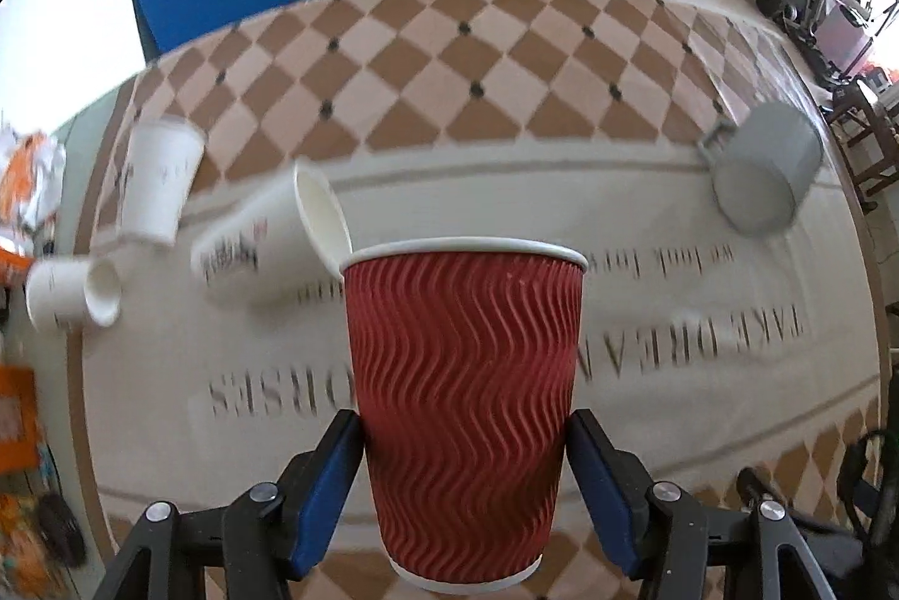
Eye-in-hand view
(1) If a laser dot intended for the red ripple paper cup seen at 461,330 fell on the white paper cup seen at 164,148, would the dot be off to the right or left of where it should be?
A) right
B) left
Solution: B
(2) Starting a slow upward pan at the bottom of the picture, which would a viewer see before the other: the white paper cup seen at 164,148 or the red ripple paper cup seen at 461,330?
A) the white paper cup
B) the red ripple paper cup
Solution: B
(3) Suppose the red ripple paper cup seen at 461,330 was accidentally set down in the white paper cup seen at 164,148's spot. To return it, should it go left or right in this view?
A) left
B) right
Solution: B
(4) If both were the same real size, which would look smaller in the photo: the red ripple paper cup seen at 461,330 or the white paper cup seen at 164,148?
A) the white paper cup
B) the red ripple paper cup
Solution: A
